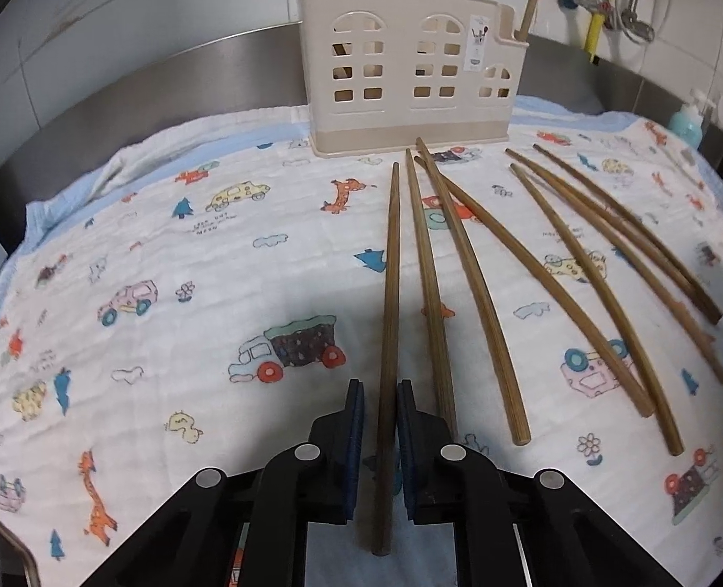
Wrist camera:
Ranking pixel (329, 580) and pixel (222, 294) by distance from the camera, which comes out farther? pixel (222, 294)
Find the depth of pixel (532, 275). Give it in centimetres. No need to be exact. approximately 16 centimetres
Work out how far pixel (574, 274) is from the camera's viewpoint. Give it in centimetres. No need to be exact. approximately 16 centimetres
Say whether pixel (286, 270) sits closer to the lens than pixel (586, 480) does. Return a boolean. false
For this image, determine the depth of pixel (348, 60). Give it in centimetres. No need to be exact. approximately 19 centimetres
